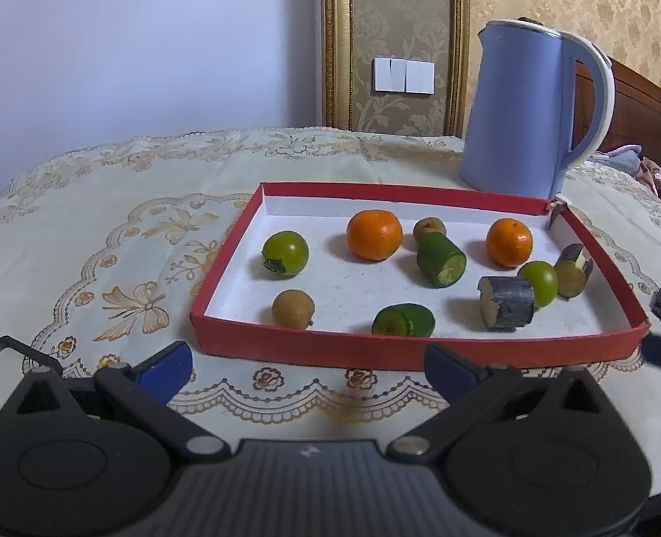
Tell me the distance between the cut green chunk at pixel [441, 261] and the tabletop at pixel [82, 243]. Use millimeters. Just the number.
344
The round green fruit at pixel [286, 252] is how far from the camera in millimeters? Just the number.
251
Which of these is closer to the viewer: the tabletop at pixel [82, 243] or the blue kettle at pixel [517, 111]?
tabletop
